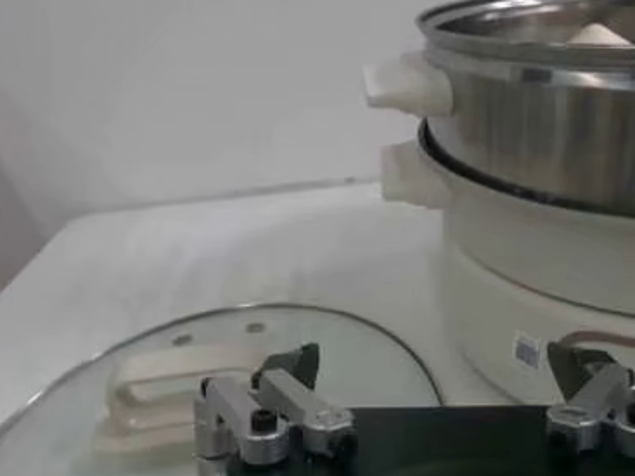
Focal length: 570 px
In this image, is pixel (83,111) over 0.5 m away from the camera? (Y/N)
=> Y.
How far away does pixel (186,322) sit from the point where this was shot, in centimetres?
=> 47.1 cm.
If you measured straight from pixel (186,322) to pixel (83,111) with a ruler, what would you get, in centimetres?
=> 32.6 cm.
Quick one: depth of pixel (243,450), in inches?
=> 6.1 in.
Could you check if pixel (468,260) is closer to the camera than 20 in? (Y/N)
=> Y.
